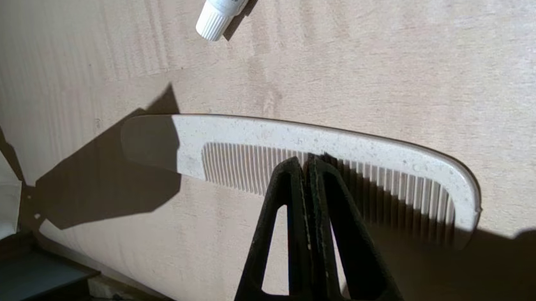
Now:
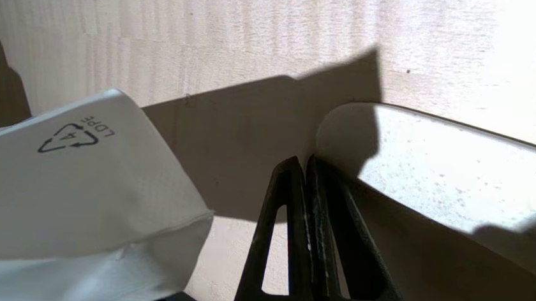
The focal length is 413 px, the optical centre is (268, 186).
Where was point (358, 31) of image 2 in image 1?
[159, 51]
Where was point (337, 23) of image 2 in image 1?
[150, 50]
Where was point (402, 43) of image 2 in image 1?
[176, 52]
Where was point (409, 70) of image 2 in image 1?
[182, 67]
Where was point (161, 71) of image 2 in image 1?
[83, 108]
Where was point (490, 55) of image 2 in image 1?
[207, 48]
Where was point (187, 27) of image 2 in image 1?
[90, 74]
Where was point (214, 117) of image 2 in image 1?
[112, 130]
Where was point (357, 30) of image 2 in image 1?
[158, 51]
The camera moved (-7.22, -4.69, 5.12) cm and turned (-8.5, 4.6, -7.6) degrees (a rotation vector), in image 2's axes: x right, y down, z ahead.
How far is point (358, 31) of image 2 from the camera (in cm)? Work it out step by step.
Same point in image 1: (159, 51)
Lens distortion: small
Without the rotation = (159, 51) rotated by (8.5, -4.6, 7.6) degrees = (139, -42)
Parallax in x = 139 - 358 = -219 px
Pixels from centre = 139 - 268 = -129 px
Depth = (focal length * move right - pixels from centre * move ahead) / parallax = (413 * (-7.22) - (-129) * 5.12) / (-219) = (-2981.86 - (-660.48)) / (-219) = -2321.38 / (-219) = 10.6 cm
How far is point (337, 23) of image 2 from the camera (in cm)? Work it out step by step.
Same point in image 1: (150, 50)
Lens distortion: small
Without the rotation = (150, 50) rotated by (8.5, -4.6, 7.6) degrees = (129, -45)
Parallax in x = 129 - 337 = -208 px
Pixels from centre = 129 - 268 = -139 px
Depth = (focal length * move right - pixels from centre * move ahead) / parallax = (413 * (-7.22) - (-139) * 5.12) / (-208) = (-2981.86 - (-711.68)) / (-208) = -2270.18 / (-208) = 10.9 cm
